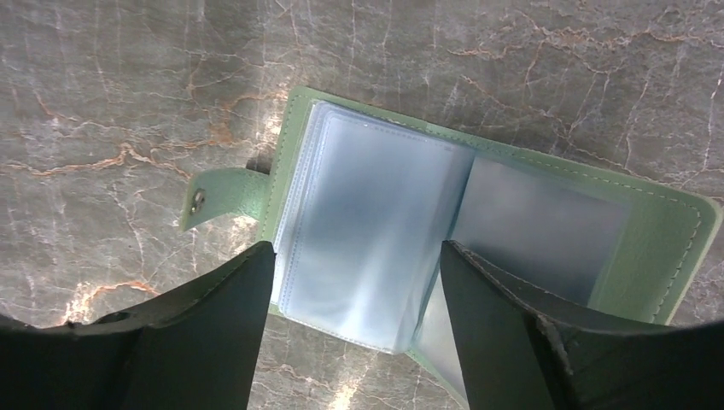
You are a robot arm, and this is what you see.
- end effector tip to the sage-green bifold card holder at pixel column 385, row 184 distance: 3 cm
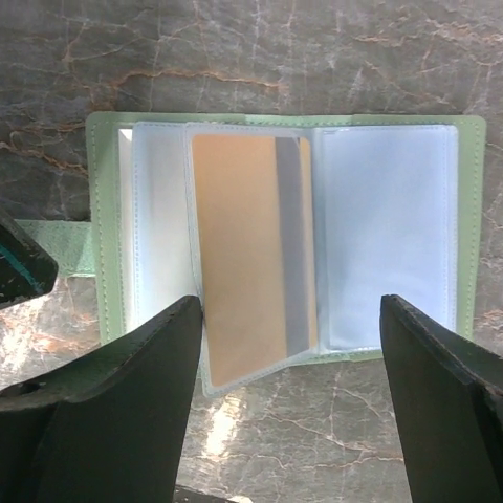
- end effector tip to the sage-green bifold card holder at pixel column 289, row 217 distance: 4 cm
